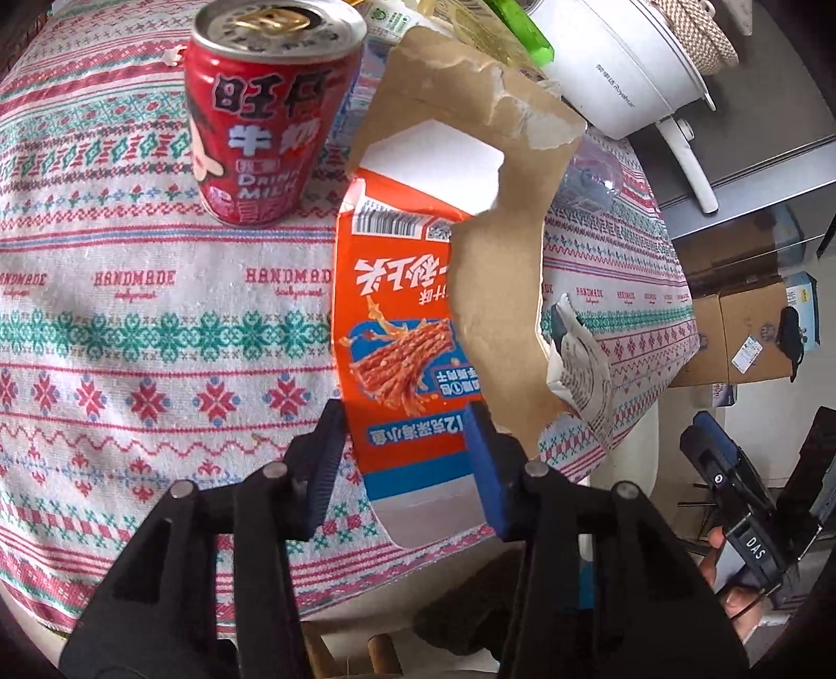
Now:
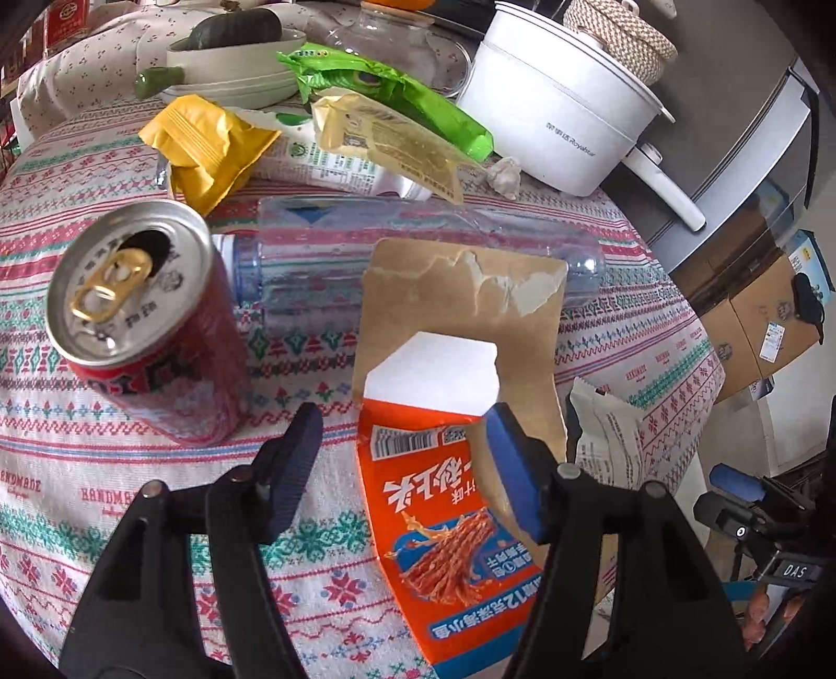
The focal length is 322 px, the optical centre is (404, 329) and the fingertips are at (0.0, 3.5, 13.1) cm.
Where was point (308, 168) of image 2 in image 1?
[383, 32]
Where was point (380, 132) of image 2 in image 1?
[462, 18]
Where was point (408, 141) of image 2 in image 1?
[483, 33]
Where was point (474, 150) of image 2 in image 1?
[537, 56]
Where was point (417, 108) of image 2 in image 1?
[499, 9]
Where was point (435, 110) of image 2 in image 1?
[512, 16]
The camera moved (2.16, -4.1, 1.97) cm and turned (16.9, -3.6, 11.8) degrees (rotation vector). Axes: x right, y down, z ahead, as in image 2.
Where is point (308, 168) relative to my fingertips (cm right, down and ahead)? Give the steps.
Match in image 1: (383, 32)
Lens distortion: too large to triangulate
Estimated depth ≈ 17.6 cm
Right of the camera ≈ -6.0 cm
Down from the camera ≈ -10.0 cm
Offset = (right, down, depth) - fingertips = (-6.0, -10.0, 17.6) - (0.0, 3.5, 13.1) = (-6.0, -13.5, 4.5) cm
Would the fingertips close on that exact spot? no
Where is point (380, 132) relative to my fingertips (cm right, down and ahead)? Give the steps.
Match in image 1: (462, 18)
Lens distortion: significant, but it mostly cancels in the depth
Corrected for the turn = (462, 18) rotated by (-16.9, 3.6, -11.8) degrees = (425, 157)
Parallax in x = 425 - 380 = 45 px
Pixels from centre = 425 - 404 = 21 px
Depth = (focal length * move right - pixels from centre * move ahead) / parallax = (322 * 2.16 - 21 * 1.97) / 45 = (695.52 - 41.37) / 45 = 654.15 / 45 = 14.5 cm
Right of the camera ≈ -1.3 cm
Down from the camera ≈ -10.2 cm
Offset = (right, down, depth) - fingertips = (-1.3, -10.2, 14.5) - (0.0, 3.5, 13.1) = (-1.3, -13.7, 1.4) cm
Would the fingertips close on that exact spot? no
